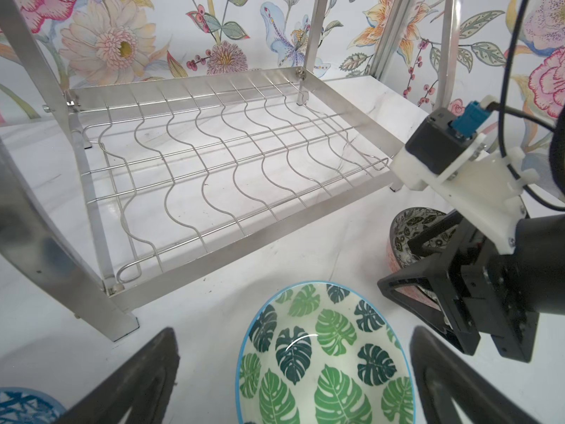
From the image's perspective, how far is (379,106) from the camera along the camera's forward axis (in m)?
0.549

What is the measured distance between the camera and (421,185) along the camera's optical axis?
0.168 metres

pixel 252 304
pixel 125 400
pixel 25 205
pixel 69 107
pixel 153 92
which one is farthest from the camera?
pixel 153 92

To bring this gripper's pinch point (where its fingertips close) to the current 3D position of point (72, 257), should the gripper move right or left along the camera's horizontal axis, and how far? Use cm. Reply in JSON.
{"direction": "left", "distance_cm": 11.9}

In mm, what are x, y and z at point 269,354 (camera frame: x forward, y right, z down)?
(201, -10, 110)

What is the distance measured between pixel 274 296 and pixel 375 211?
0.212m

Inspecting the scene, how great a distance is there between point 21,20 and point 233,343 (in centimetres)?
35.2

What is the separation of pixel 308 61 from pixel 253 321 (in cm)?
42.9

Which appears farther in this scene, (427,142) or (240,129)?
(240,129)

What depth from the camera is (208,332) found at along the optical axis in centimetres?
22.3

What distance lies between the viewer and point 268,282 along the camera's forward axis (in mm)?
258

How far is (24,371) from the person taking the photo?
0.634ft

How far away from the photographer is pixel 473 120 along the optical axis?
142mm

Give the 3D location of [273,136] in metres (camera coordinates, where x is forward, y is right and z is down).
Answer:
(0.410, -0.014, -0.121)

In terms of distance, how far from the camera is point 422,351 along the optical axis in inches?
3.35

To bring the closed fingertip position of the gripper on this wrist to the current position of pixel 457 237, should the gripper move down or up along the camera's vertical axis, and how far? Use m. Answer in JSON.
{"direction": "up", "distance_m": 0.031}

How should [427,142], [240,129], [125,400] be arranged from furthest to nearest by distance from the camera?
[240,129] > [427,142] > [125,400]

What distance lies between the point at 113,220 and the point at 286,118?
31.9 centimetres

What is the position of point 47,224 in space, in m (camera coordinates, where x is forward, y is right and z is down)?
(0.122, -0.114, 0.006)

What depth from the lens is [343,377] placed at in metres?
0.204

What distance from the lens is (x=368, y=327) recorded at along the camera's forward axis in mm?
199

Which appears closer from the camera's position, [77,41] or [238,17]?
[77,41]

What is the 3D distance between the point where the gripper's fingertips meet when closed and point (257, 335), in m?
0.097

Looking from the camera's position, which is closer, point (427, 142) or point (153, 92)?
point (427, 142)

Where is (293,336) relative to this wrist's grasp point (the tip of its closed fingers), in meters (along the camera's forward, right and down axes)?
(0.121, 0.006, 0.056)

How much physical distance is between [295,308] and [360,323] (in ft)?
0.188
